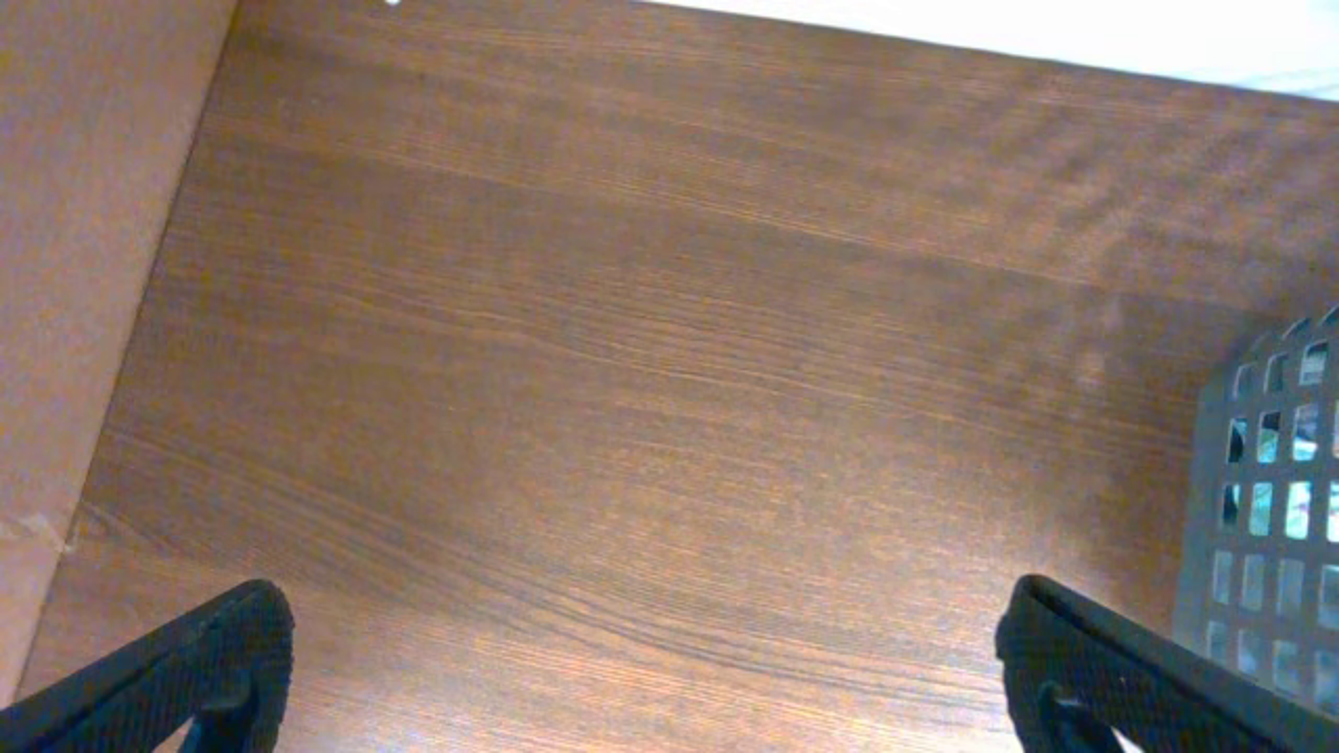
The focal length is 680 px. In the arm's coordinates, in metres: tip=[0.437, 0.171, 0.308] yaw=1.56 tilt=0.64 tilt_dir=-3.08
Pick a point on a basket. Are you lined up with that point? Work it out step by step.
Basket: pixel (1279, 503)
Going straight down, the gripper lands at: (696, 531)
Error right in the picture ~ 0.289 m
Error up in the picture ~ 0.019 m
Picture right, in the arm's axes = (cos(yaw), sin(yaw)) = (cos(1.56), sin(1.56)) = (0.011, 1.000)
Picture up, in the arm's axes = (-sin(yaw), cos(yaw)) = (-1.000, 0.011)
Move = error right * picture right + error up * picture up = 0.289 * (0.011, 1.000) + 0.019 * (-1.000, 0.011) = (-0.016, 0.289) m
Target = tip + move = (0.437, 0.171) + (-0.016, 0.289) = (0.421, 0.460) m
Length of the move = sqrt((-0.016)**2 + 0.289**2) = 0.289 m
Lined up (within 0.02 m)? 0.289 >= 0.02, so no
